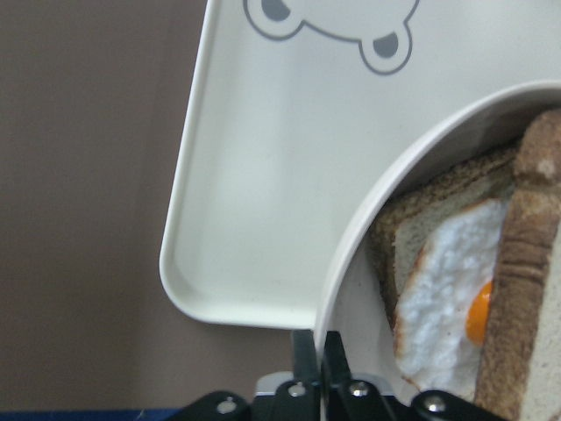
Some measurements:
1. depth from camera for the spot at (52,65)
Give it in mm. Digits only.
194
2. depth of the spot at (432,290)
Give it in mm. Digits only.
151
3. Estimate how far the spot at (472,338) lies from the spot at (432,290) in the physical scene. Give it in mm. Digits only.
27
